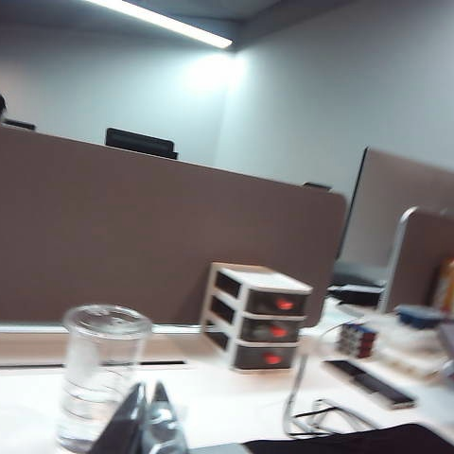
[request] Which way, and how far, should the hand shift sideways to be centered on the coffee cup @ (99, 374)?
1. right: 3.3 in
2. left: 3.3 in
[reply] 2. left: 3.3 in
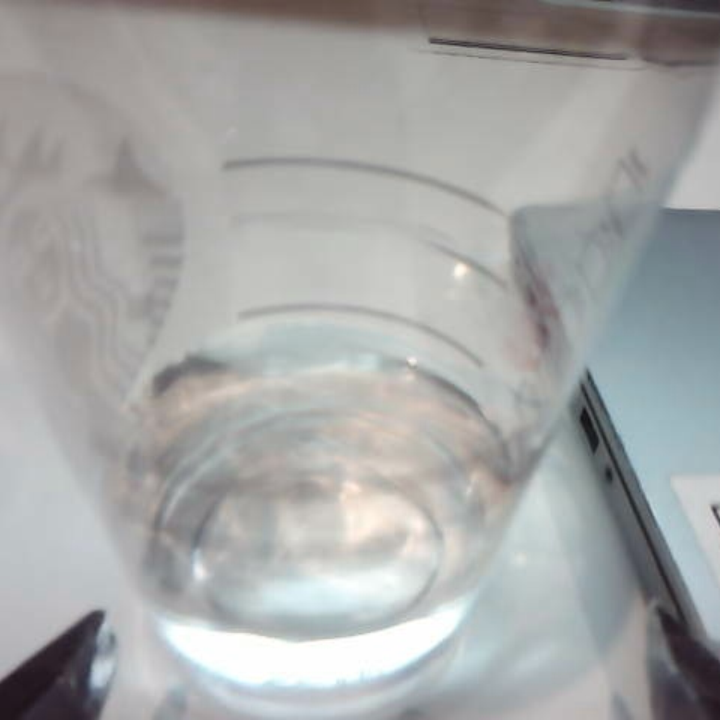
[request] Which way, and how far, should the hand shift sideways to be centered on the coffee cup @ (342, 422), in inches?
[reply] left: 0.7 in
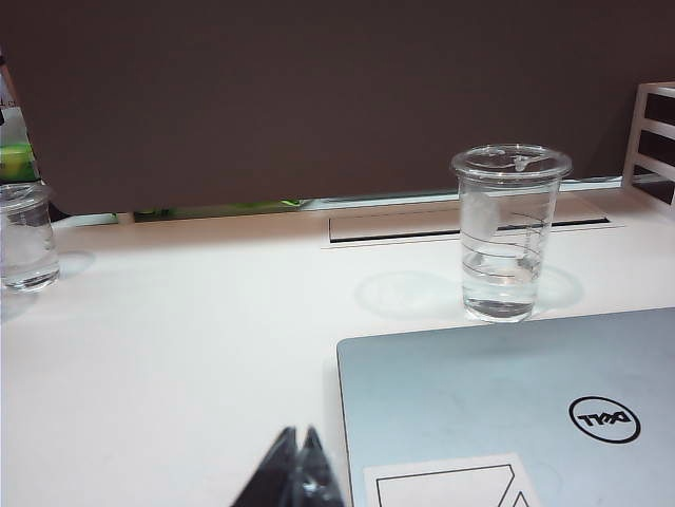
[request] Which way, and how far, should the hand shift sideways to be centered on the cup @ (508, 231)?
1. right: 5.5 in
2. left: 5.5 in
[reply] 1. right: 5.5 in
